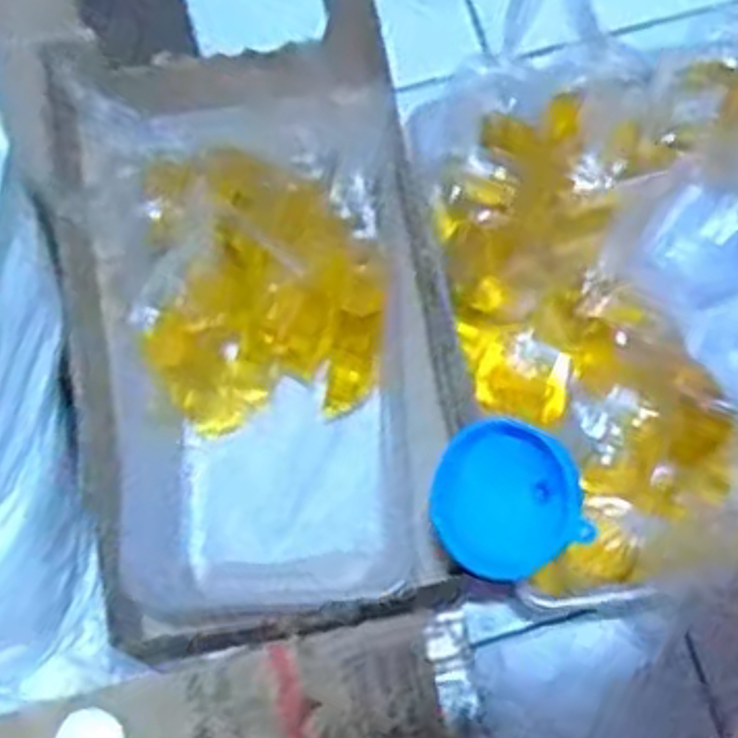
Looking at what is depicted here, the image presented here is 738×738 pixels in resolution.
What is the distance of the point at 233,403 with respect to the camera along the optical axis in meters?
0.811

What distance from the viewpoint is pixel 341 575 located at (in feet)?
2.562

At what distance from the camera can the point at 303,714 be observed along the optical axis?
0.757 m

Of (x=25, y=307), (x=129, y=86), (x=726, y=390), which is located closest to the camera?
(x=726, y=390)

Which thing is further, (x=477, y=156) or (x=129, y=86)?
(x=129, y=86)

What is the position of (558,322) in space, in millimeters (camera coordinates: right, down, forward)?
(116, -28, 750)

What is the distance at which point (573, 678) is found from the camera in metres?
0.766

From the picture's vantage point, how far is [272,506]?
2.617 ft

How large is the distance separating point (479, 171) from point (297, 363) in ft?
0.587

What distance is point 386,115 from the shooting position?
786mm

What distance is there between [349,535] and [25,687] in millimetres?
218

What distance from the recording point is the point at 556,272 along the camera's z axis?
78.6 cm

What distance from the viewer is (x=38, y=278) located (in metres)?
0.736

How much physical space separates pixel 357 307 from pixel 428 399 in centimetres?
7.3

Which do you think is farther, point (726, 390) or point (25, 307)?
point (25, 307)

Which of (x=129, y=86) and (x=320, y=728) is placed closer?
(x=320, y=728)

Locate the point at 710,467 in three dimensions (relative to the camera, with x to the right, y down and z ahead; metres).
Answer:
(0.211, 0.061, 0.747)

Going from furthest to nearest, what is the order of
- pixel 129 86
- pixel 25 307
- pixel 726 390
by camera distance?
pixel 129 86, pixel 25 307, pixel 726 390

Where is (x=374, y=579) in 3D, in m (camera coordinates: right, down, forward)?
(0.003, 0.133, 0.777)

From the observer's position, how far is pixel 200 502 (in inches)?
31.76

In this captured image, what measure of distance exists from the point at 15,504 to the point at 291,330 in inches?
7.88

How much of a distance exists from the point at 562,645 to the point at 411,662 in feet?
0.318

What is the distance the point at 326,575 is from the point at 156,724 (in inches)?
5.38
